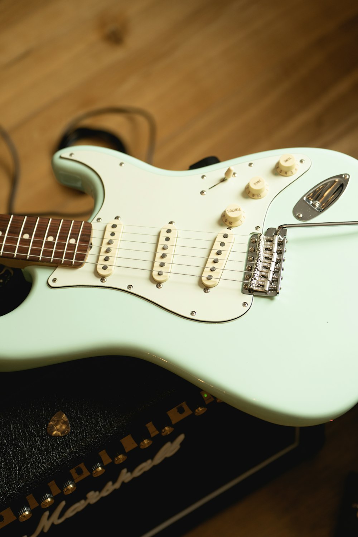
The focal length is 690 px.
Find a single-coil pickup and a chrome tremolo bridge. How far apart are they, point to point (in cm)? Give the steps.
Single-coil pickup: at (165, 253), depth ≈ 82.5 cm
Chrome tremolo bridge: at (264, 263), depth ≈ 80.1 cm
Offset in the image plane ≈ 11.7 cm
Depth offset = 82.5 - 80.1 = 2.4 cm
Total distance = √(offset in the image plane² + depth offset²) = √(11.7² + 2.4²) = 11.9 cm
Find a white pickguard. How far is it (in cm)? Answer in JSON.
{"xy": [191, 225], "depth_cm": 84.5}
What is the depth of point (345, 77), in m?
1.25
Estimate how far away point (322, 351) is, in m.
0.76
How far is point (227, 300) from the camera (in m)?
0.79
